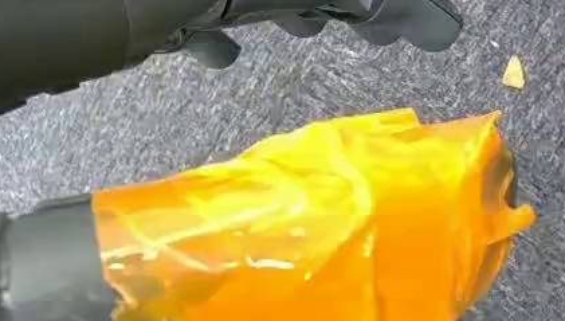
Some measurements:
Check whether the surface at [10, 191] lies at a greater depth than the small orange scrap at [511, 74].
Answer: yep
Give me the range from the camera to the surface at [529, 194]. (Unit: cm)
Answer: approximately 54.3 centimeters
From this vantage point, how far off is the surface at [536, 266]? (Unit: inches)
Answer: approximately 21.0 inches
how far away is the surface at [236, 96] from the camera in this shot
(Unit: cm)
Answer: approximately 73.7 centimeters
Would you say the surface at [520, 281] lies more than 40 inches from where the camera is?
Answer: nope
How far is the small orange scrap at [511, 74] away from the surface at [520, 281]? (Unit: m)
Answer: approximately 0.204 meters
